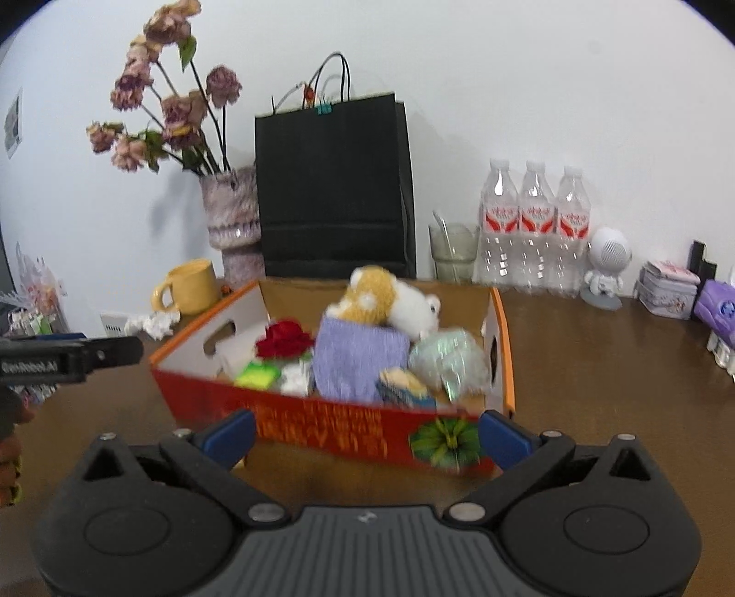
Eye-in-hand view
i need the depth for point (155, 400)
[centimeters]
approx. 35.9 centimeters
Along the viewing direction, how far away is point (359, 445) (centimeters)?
approx. 25.6 centimeters
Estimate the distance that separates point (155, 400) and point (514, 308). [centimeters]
approx. 52.9 centimeters
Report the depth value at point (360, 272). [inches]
approx. 15.2 inches
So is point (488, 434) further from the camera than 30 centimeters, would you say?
nope
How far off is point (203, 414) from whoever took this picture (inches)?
approx. 11.8 inches
